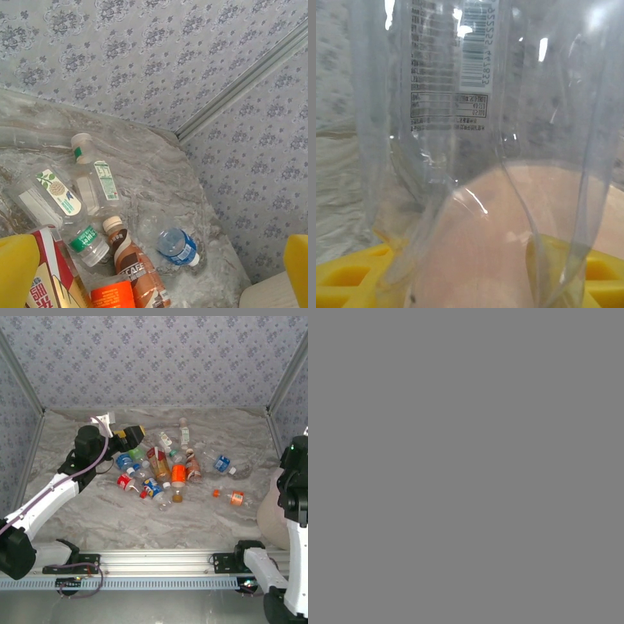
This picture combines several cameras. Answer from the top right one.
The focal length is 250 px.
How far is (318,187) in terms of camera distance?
52.0 centimetres

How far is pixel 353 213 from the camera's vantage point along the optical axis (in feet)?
1.633

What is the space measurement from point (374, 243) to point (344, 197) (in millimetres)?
126

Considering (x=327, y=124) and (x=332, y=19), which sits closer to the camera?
(x=332, y=19)

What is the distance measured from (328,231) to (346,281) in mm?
467

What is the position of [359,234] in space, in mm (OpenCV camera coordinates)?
(-210, 154, 471)

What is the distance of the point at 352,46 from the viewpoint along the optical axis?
22.67 inches

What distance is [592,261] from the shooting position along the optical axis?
0.073m

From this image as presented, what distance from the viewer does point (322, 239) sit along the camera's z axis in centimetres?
45.1

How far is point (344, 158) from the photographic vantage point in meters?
0.583

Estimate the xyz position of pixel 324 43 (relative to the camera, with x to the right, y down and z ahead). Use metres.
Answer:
(-0.319, -0.242, 0.536)

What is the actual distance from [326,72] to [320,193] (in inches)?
11.15

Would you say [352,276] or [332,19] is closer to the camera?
[352,276]

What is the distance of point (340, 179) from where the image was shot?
1.782ft

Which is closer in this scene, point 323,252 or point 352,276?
point 352,276

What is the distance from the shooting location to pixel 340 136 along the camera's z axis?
0.627 metres

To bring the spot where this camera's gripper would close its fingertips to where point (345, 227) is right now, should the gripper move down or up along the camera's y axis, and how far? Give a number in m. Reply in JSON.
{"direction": "down", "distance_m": 0.106}

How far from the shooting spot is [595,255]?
0.250 ft

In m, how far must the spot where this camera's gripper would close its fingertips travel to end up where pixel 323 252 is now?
0.453

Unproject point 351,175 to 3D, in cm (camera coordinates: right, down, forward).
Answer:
(-26.7, 4.7, 55.8)

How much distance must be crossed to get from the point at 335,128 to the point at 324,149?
7.7 cm

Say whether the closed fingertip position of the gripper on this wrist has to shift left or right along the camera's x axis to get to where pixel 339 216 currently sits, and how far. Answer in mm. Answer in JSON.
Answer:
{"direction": "left", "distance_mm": 257}

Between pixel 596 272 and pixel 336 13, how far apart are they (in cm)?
63.5

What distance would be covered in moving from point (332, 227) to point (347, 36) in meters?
0.417

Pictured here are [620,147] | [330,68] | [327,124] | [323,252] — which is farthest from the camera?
[327,124]

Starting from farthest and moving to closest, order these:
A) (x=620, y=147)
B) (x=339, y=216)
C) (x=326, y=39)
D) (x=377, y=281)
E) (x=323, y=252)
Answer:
(x=326, y=39)
(x=339, y=216)
(x=323, y=252)
(x=620, y=147)
(x=377, y=281)

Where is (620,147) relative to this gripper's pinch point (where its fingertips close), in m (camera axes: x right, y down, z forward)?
(0.146, -0.042, 0.149)
